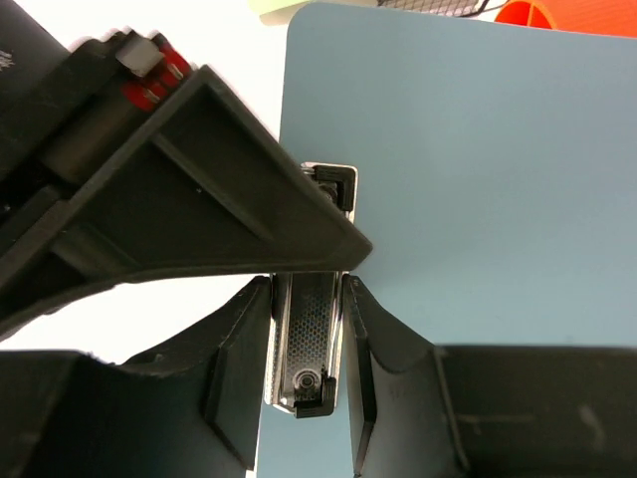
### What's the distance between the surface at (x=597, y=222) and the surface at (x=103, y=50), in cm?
Somewhere around 18.0 centimetres.

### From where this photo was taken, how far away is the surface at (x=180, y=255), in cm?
11.9 centimetres from the camera.

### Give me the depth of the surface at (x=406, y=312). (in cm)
15.3 centimetres, roughly.

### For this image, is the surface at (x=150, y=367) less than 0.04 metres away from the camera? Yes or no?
No

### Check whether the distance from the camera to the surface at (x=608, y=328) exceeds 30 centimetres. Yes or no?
No

